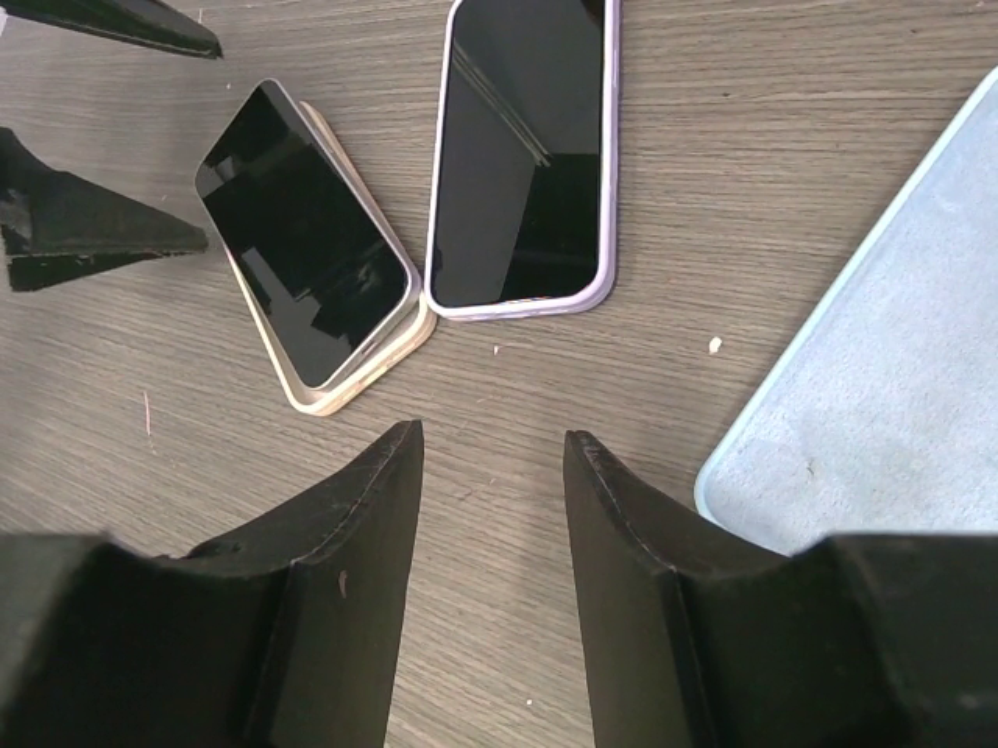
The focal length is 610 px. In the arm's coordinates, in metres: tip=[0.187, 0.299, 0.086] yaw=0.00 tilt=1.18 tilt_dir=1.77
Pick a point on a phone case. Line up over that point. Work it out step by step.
Phone case: pixel (590, 296)
Spot straight below the gripper: (584, 473)
Offset right in the picture ≈ 0.008 m
Offset up in the picture ≈ 0.059 m
Picture right, in the arm's axes = (cos(yaw), sin(yaw)) = (cos(0.00), sin(0.00)) = (1.000, 0.000)
Picture up, in the arm's axes = (-sin(yaw), cos(yaw)) = (0.000, 1.000)
Move = offset right * picture right + offset up * picture up = 0.008 * (1.000, 0.000) + 0.059 * (0.000, 1.000) = (0.008, 0.059) m
Goal = tip + move = (0.187, 0.299) + (0.008, 0.059) = (0.195, 0.358) m
Distance to move = sqrt(0.008^2 + 0.059^2) = 0.060 m
Lined up before moving (within 0.02 m)? 0.060 >= 0.02, so no
